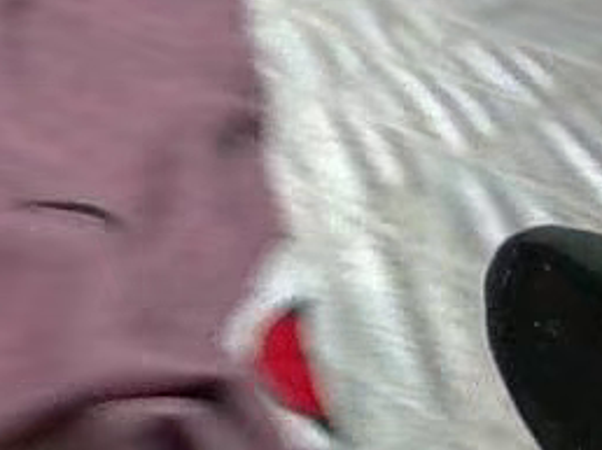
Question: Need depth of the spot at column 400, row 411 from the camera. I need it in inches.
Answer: It's roughly 13.7 inches from the lens.

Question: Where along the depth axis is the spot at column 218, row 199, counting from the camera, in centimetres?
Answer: I'd say 38.4 centimetres.

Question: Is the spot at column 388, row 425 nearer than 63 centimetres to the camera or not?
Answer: yes

